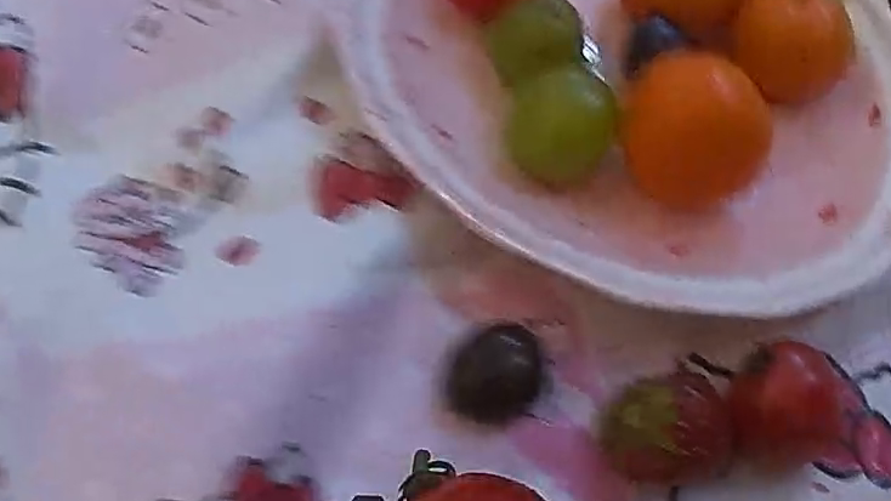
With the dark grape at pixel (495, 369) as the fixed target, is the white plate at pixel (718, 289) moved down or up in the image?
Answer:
down
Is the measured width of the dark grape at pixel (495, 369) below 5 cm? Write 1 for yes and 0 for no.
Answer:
1
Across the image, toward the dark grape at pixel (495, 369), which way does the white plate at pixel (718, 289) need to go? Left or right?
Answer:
left
